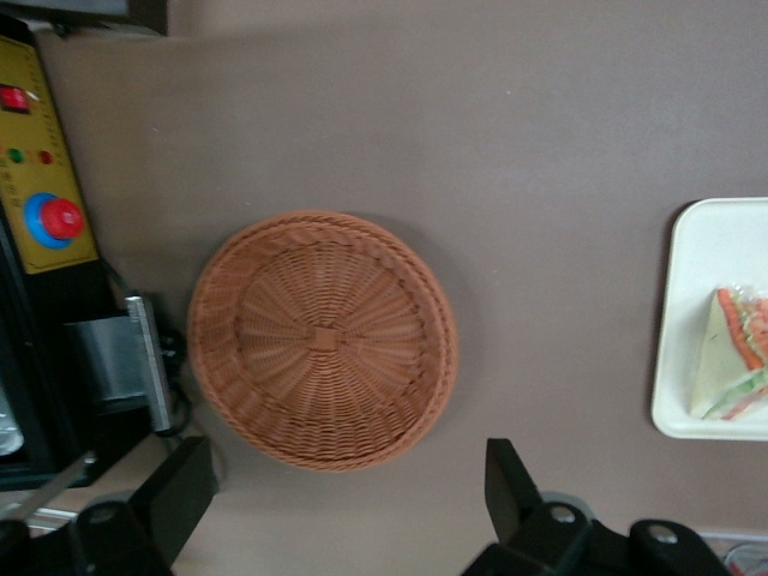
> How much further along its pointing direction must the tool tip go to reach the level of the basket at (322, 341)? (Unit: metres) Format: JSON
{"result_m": 0.363}
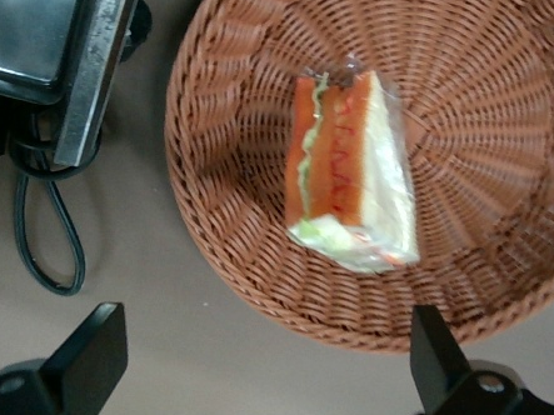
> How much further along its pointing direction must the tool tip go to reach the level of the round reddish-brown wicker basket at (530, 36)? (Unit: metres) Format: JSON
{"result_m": 0.169}
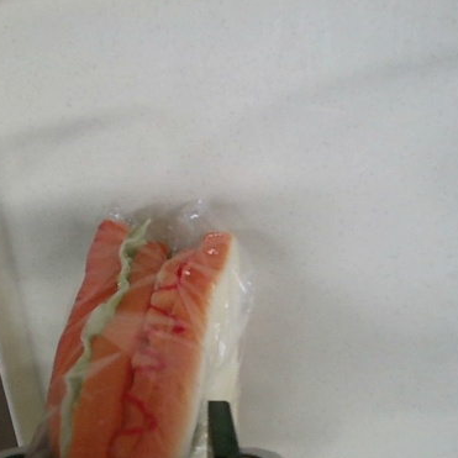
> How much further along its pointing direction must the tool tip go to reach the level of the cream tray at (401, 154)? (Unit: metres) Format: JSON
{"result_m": 0.029}
